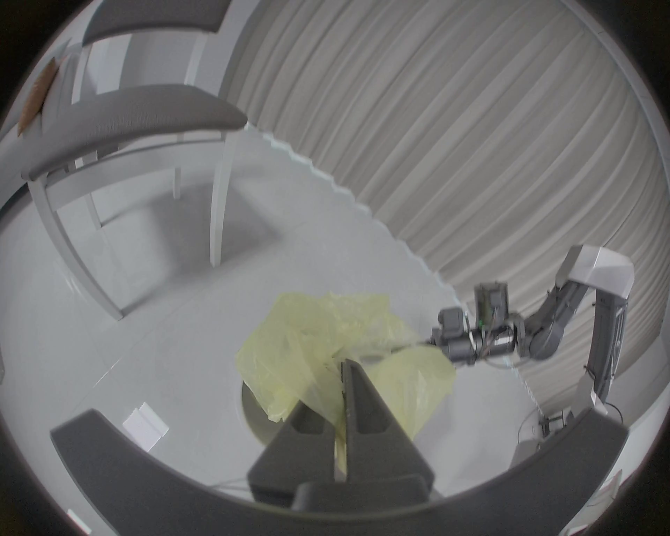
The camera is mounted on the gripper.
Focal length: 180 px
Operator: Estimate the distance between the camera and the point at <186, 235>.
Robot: 0.508 metres
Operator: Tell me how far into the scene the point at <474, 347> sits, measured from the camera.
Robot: 0.192 metres
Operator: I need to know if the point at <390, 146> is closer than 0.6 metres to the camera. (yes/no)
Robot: no
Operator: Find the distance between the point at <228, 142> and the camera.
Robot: 0.257 metres
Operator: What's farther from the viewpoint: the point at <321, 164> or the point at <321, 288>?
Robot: the point at <321, 164>
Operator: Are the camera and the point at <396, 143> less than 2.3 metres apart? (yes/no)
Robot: yes
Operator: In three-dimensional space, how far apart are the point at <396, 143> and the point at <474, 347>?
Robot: 1.188 metres
